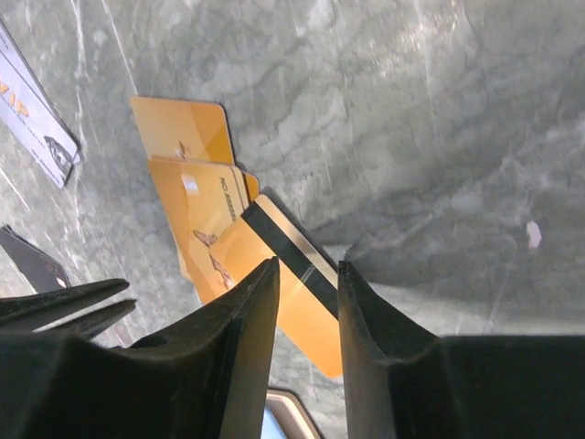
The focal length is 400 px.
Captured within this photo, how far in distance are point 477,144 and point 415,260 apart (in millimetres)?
45

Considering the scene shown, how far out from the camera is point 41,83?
211mm

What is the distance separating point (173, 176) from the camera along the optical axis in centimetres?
18.1

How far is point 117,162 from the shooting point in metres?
0.207

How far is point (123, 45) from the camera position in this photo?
160 mm

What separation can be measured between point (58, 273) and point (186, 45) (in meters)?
0.285

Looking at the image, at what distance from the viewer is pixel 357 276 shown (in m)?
0.121

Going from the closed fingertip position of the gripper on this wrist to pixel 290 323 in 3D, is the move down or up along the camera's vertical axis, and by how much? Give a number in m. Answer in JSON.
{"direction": "down", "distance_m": 0.031}

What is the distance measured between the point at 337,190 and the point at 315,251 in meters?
0.031

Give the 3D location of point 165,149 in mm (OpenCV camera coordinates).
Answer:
(-54, -30, 176)

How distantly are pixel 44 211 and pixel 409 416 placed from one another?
0.322 m

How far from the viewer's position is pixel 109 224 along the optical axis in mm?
249

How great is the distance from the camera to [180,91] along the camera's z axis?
0.154 metres

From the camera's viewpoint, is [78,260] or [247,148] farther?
[78,260]

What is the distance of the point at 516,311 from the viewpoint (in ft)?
0.385

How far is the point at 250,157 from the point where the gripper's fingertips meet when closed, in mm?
46

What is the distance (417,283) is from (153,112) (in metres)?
0.126

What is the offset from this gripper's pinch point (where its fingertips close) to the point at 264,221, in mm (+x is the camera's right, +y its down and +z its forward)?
(-17, -17, 13)

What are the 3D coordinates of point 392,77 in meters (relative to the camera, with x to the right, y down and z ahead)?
(0.027, -0.038, 0.105)

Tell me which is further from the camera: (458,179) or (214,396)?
(458,179)

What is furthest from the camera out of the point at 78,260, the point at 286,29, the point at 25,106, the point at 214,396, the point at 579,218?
the point at 78,260

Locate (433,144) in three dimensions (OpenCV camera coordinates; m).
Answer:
(0.039, -0.021, 0.107)

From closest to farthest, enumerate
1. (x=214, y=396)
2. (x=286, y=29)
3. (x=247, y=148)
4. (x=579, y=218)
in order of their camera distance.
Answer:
1. (x=214, y=396)
2. (x=579, y=218)
3. (x=286, y=29)
4. (x=247, y=148)

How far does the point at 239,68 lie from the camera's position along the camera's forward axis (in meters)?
0.133

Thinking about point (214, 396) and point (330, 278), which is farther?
point (330, 278)

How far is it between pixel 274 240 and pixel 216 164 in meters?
0.039

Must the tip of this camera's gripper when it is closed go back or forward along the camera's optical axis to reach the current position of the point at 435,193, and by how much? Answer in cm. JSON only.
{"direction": "back", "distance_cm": 3.6}
